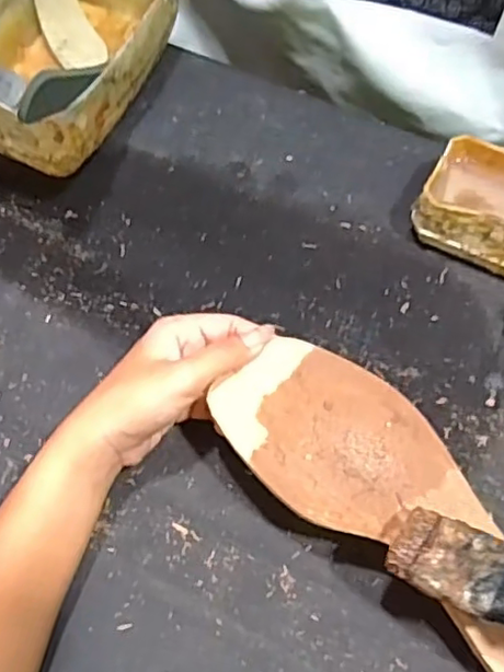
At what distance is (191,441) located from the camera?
40.2 centimetres

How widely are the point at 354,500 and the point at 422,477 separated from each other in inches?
1.51

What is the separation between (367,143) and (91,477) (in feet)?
1.030

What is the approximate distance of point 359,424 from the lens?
0.356 meters

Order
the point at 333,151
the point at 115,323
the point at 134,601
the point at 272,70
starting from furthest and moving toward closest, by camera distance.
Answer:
the point at 272,70, the point at 333,151, the point at 115,323, the point at 134,601

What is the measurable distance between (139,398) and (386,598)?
17.5 centimetres

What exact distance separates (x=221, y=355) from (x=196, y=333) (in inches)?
1.15

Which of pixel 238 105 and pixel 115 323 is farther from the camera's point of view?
pixel 238 105

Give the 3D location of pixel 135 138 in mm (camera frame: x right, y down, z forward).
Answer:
(-88, -147, 514)

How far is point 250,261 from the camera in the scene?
0.495 m

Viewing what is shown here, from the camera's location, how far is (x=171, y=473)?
1.298 ft

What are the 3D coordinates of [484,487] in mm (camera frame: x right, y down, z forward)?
(142, 93, 418)

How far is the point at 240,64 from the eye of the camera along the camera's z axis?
83.6 cm

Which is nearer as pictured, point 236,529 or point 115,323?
point 236,529

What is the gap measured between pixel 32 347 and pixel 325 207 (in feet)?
0.731

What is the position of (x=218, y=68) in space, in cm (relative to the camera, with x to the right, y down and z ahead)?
(-2.7, -20.6, 53.8)

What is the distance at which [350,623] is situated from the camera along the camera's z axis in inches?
14.29

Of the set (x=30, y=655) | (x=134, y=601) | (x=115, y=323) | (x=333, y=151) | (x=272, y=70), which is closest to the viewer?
(x=30, y=655)

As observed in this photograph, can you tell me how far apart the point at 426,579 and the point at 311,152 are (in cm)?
31.6

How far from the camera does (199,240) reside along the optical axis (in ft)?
1.650

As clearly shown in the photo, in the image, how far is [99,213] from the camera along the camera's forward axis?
0.521 meters

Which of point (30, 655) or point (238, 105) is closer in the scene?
point (30, 655)

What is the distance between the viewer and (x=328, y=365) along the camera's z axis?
368mm
